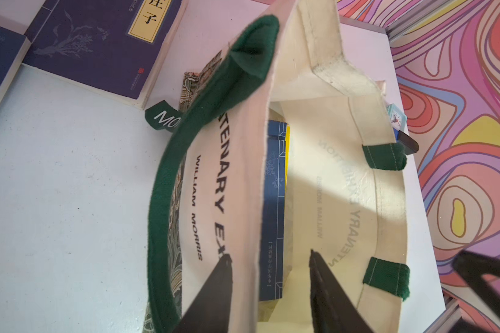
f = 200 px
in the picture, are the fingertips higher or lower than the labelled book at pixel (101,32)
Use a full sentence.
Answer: In the picture, the fingertips appear lower than the labelled book at pixel (101,32).
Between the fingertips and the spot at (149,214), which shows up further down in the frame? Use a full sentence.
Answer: The fingertips are further down in the frame.
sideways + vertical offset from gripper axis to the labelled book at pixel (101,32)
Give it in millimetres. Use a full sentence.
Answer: It's 208 millimetres to the left and 96 millimetres up in the gripper's frame.
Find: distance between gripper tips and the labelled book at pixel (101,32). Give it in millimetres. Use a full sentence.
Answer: The labelled book at pixel (101,32) lies roughly 321 millimetres from the fingertips.
